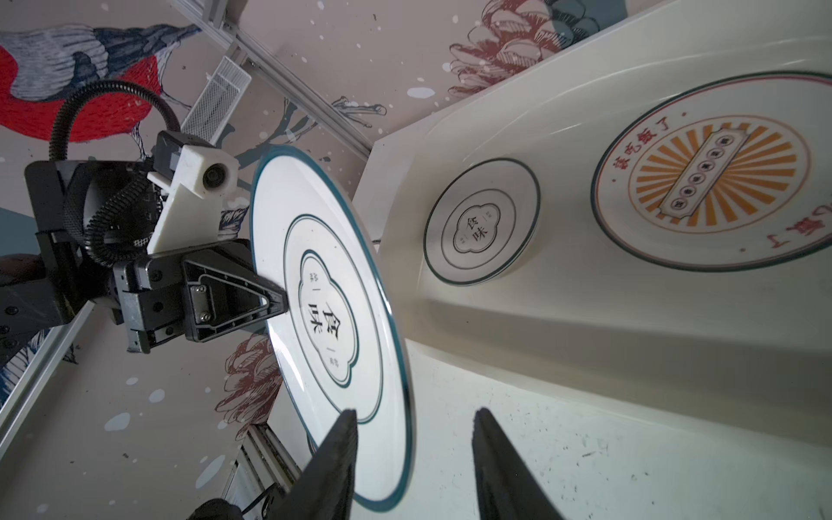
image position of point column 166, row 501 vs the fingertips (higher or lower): lower
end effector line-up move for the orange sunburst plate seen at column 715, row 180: right by 258 mm, up by 30 mm
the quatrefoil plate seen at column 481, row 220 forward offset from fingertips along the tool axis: 319 mm
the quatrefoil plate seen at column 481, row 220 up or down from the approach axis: down
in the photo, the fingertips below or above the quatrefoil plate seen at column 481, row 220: below
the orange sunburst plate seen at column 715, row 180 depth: 247 mm
